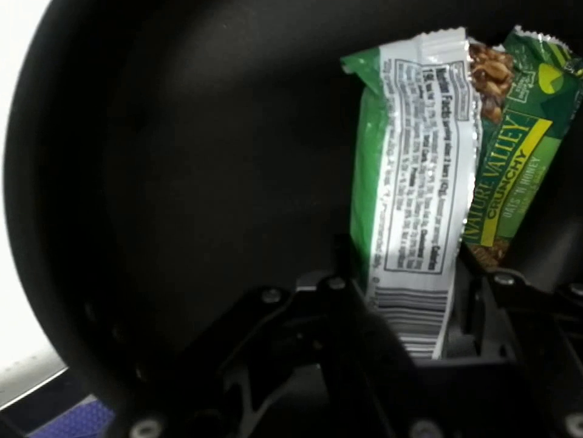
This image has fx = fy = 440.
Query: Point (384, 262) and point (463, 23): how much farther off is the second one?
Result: 46 mm
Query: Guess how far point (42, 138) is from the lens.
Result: 143 mm
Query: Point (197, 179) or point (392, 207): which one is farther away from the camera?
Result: Point (197, 179)
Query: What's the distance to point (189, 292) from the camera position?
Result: 225 mm
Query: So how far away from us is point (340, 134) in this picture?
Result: 207 mm
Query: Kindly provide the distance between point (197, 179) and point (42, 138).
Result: 71 mm
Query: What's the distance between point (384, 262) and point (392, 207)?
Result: 19 mm
